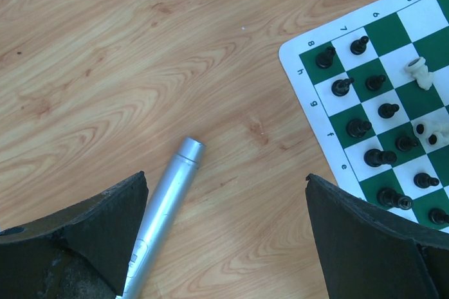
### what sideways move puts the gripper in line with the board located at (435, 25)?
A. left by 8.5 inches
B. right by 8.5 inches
B. right by 8.5 inches

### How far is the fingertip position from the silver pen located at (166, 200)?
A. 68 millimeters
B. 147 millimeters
B. 147 millimeters

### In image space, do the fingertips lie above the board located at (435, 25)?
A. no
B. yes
A. no

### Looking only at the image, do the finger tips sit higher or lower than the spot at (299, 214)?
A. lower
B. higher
B. higher

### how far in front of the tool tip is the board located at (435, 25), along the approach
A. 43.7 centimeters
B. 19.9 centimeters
B. 19.9 centimeters

